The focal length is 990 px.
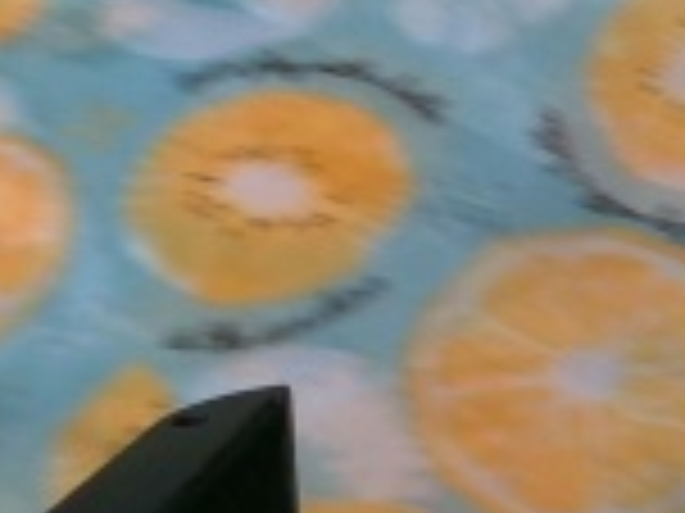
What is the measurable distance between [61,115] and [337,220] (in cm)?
6.0

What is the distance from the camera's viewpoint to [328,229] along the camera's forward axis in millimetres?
169

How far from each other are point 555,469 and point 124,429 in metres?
0.065

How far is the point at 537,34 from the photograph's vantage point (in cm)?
18.2

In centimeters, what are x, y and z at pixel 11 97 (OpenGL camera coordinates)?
(-5.9, 2.8, -20.6)

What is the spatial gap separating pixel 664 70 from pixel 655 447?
0.070 meters

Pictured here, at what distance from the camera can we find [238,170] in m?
0.182

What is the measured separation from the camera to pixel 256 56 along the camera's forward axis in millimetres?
199

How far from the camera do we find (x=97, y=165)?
0.191m

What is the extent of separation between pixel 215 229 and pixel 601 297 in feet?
0.217

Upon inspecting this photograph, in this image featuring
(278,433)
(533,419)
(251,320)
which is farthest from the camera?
(251,320)

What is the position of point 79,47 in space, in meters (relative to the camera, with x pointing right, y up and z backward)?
(-0.048, 0.039, -0.211)

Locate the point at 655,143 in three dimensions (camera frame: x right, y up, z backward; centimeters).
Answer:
(5.2, 2.0, -16.2)

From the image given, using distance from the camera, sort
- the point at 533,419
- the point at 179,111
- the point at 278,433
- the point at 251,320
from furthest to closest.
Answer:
1. the point at 179,111
2. the point at 251,320
3. the point at 533,419
4. the point at 278,433

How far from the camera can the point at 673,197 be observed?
156 mm

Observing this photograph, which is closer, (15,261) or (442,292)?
(442,292)

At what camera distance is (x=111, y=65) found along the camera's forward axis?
0.206 metres

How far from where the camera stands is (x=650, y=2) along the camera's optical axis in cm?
17.1

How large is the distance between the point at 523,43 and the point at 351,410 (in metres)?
0.078

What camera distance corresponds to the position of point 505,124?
175 mm

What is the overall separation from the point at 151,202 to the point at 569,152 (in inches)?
2.83

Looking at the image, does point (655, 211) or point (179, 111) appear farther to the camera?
point (179, 111)

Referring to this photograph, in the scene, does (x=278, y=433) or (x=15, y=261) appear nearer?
(x=278, y=433)
